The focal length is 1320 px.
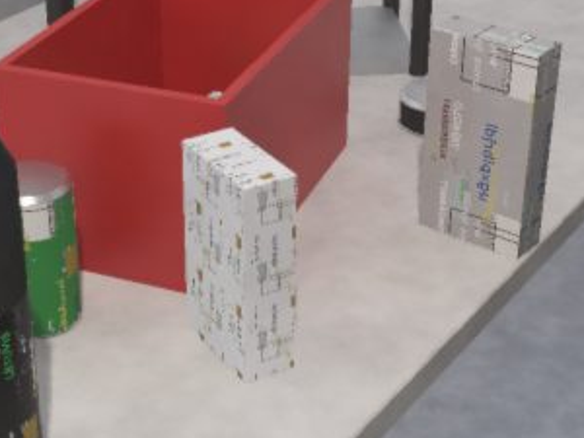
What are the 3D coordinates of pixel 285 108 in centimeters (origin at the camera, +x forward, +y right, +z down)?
(108.4, -0.6, -9.1)

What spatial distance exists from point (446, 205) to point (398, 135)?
195 millimetres

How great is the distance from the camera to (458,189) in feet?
3.638

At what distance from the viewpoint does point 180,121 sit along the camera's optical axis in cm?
97.3

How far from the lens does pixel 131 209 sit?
102.7 cm

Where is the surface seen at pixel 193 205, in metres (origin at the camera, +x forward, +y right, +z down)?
(0.942, -0.070, -0.010)

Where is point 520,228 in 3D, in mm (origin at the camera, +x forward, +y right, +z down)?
(1086, 184, 8)

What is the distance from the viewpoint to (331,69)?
1.189 m

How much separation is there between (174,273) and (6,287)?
31.5cm

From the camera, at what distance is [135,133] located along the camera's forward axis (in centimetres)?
99.2

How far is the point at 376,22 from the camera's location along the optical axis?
1525 mm

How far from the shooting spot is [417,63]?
142.1 centimetres

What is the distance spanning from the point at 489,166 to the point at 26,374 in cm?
46.0

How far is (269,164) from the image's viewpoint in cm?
89.8

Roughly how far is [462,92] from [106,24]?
326mm

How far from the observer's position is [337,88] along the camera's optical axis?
121.8 centimetres
